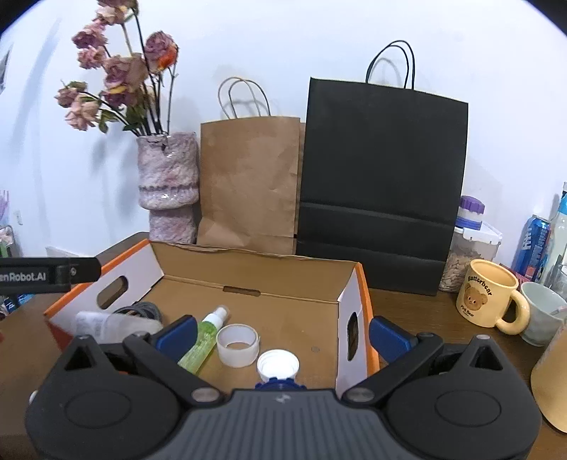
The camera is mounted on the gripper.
camera range to the spot at pixel [404, 145] - 332 mm
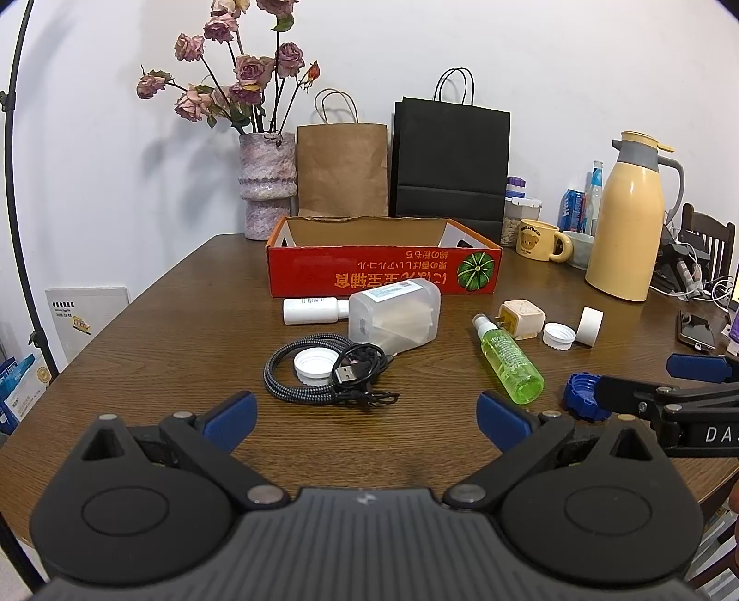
camera range to the spot at pixel [472, 45] - 654 mm
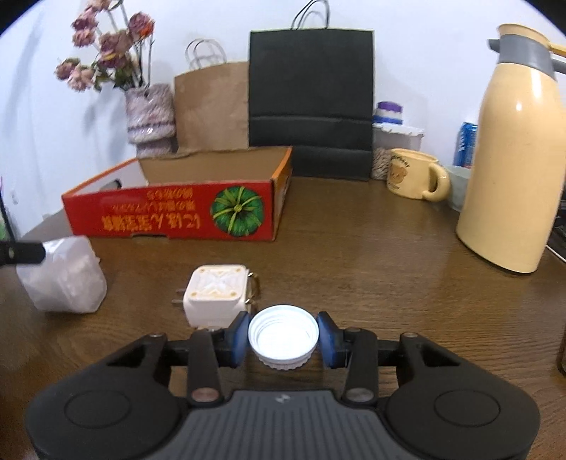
camera range to the spot at pixel [445, 246] - 287 mm
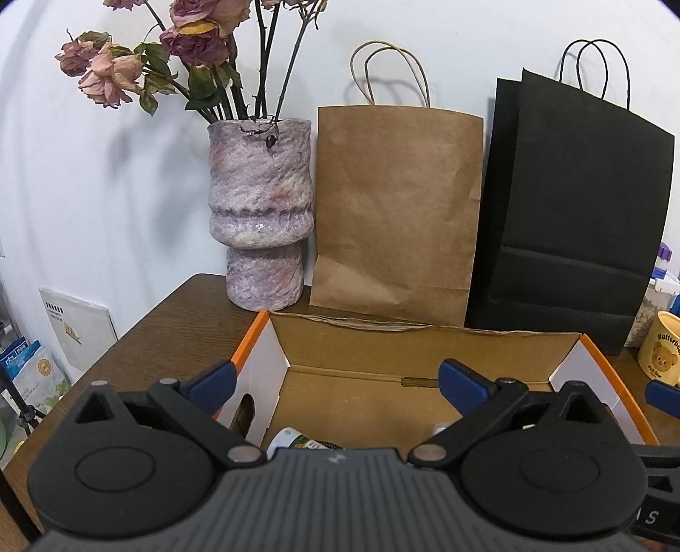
camera range to the spot at pixel [110, 325] - 666 mm
